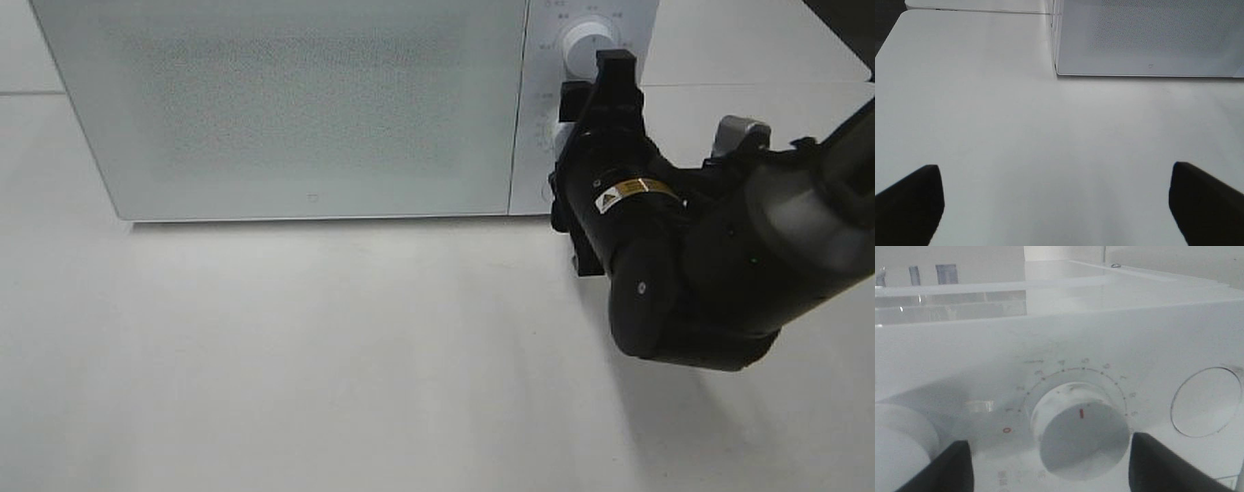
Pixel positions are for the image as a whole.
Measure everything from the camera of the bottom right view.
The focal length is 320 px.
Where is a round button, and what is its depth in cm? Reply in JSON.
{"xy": [1207, 402], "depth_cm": 14.5}
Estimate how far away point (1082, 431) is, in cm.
12.1
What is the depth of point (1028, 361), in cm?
12.3
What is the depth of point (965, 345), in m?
0.117
